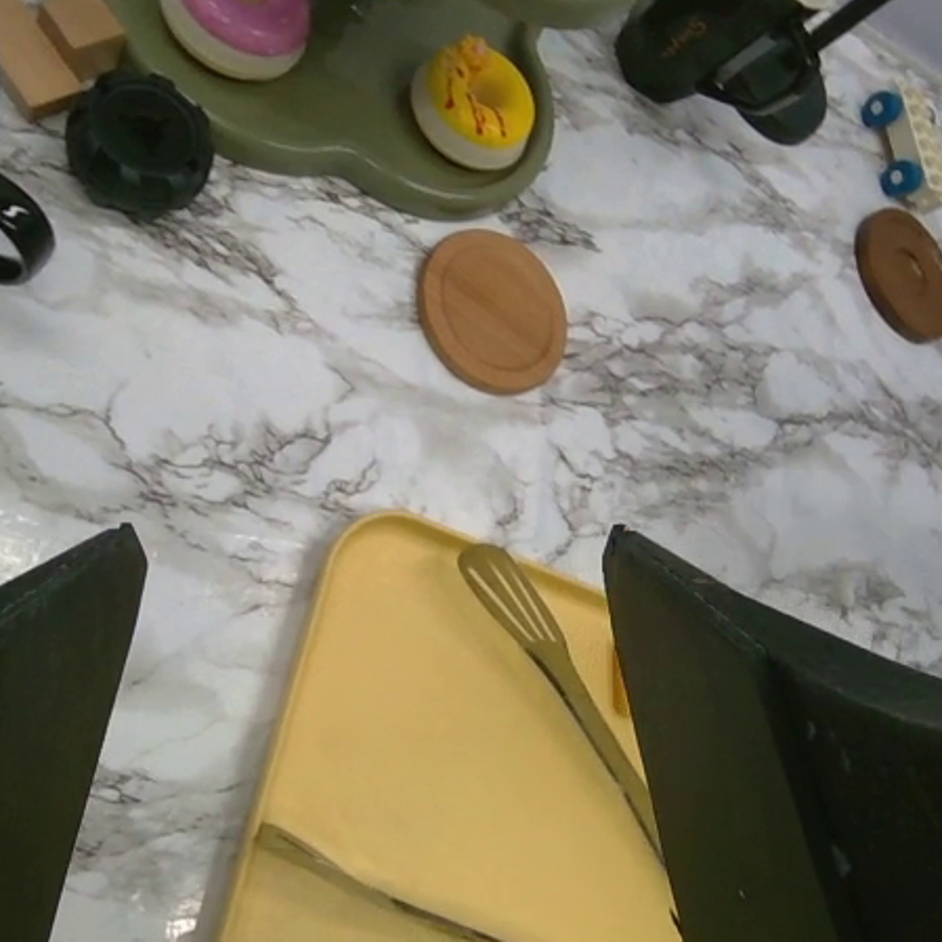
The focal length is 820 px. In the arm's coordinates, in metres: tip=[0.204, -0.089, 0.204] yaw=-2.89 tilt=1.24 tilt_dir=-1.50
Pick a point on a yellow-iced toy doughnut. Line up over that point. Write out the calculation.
Yellow-iced toy doughnut: at (473, 101)
Spot straight below the gripper: (152, 638)
Gap right in the picture ≈ 0.124 m
Gap up in the picture ≈ 0.267 m
Picture right, in the arm's axes = (cos(yaw), sin(yaw)) = (cos(-2.89), sin(-2.89)) = (-0.969, -0.249)
Picture up, in the arm's axes = (-sin(yaw), cos(yaw)) = (0.249, -0.969)
Move = gap right · picture right + gap up · picture up = 0.124 · (-0.969, -0.249) + 0.267 · (0.249, -0.969) = (-0.054, -0.290) m
New position = tip + move = (0.204, -0.089) + (-0.054, -0.290) = (0.150, -0.379) m
Length of the move = √((-0.054)² + (-0.290)²) = 0.295 m
Lined up already (within 0.02 m)? 0.295 ≥ 0.02, so no
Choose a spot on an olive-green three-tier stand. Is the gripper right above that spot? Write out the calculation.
Olive-green three-tier stand: at (332, 118)
Spot straight below the gripper: (152, 638)
Gap right in the picture ≈ 0.059 m
Gap up in the picture ≈ 0.250 m
Picture right, in the arm's axes = (cos(yaw), sin(yaw)) = (cos(-2.89), sin(-2.89)) = (-0.969, -0.249)
Picture up, in the arm's axes = (-sin(yaw), cos(yaw)) = (0.249, -0.969)
Move = gap right · picture right + gap up · picture up = 0.059 · (-0.969, -0.249) + 0.250 · (0.249, -0.969) = (0.005, -0.257) m
New position = tip + move = (0.204, -0.089) + (0.005, -0.257) = (0.209, -0.346) m
Length of the move = √(0.005² + (-0.257)²) = 0.257 m
Lined up (within 0.02 m)? 0.257 ≥ 0.02, so no
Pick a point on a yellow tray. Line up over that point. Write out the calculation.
Yellow tray: at (431, 764)
Spot straight below the gripper: (152, 638)
Gap right in the picture ≈ 0.120 m
Gap up in the picture ≈ -0.047 m
Picture right, in the arm's axes = (cos(yaw), sin(yaw)) = (cos(-2.89), sin(-2.89)) = (-0.969, -0.249)
Picture up, in the arm's axes = (-sin(yaw), cos(yaw)) = (0.249, -0.969)
Move = gap right · picture right + gap up · picture up = 0.120 · (-0.969, -0.249) + (-0.047) · (0.249, -0.969) = (-0.128, 0.016) m
New position = tip + move = (0.204, -0.089) + (-0.128, 0.016) = (0.076, -0.073) m
Length of the move = √((-0.128)² + 0.016²) = 0.129 m
Lined up already (within 0.02 m)? 0.129 ≥ 0.02, so no
